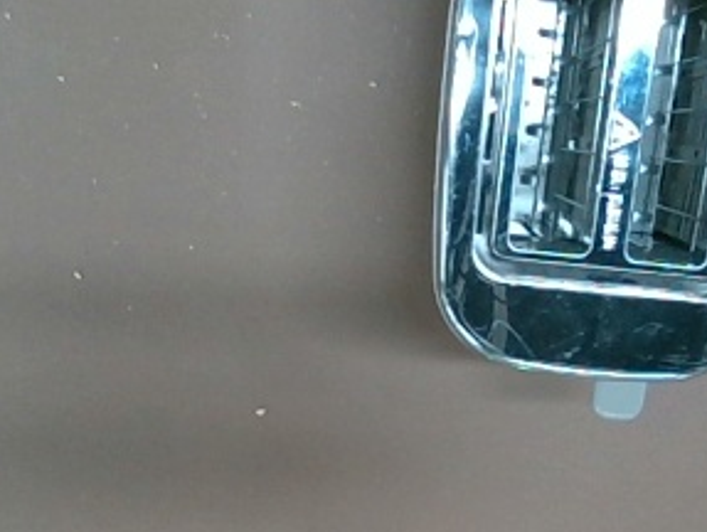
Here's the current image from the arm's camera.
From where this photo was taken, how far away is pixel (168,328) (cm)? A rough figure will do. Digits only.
62
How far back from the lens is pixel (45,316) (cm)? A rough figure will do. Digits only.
63
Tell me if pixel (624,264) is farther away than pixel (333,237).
nope
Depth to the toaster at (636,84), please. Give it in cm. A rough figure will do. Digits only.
41
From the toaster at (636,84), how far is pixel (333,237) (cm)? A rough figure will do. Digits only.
24
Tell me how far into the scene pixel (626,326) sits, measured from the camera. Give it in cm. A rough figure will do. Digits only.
41
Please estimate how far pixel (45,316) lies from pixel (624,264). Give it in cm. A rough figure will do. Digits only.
38
